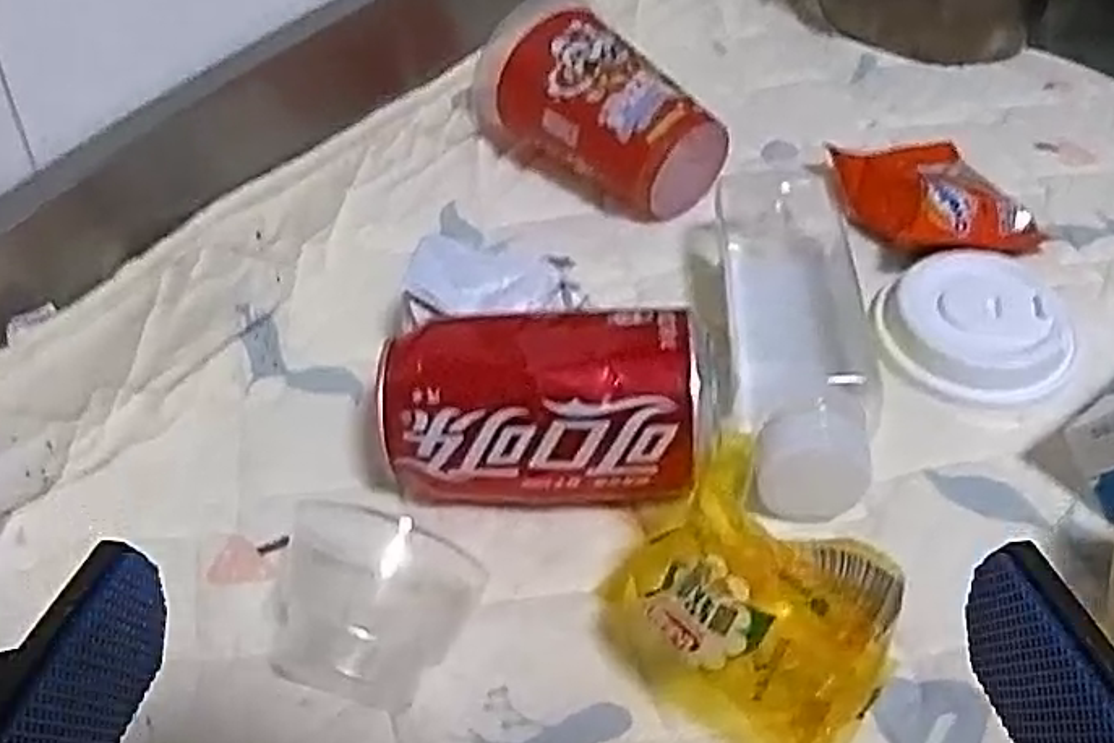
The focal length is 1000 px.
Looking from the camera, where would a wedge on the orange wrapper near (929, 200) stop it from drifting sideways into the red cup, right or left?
left
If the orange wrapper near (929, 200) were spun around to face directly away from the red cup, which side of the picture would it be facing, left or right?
right
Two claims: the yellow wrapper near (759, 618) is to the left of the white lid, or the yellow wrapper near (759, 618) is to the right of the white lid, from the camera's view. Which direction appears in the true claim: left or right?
left
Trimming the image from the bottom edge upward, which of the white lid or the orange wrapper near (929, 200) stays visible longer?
the orange wrapper
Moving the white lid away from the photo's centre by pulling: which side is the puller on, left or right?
right
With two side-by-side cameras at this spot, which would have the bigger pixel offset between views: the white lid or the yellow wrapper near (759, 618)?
the yellow wrapper
